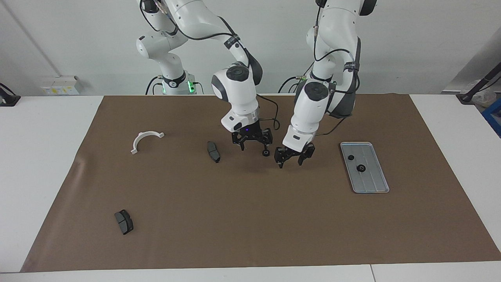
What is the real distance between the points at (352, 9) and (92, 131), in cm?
113.4
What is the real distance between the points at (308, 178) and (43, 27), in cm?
187.3
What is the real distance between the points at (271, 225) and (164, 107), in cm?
75.6
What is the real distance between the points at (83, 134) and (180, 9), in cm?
73.6
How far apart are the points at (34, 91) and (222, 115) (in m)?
1.805
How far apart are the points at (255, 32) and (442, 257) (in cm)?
153.5
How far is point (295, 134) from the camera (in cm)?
73.7
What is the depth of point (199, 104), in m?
1.203
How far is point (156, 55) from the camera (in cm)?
110.1
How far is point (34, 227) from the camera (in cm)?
83.5
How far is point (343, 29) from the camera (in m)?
0.724
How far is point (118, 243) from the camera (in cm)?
81.1
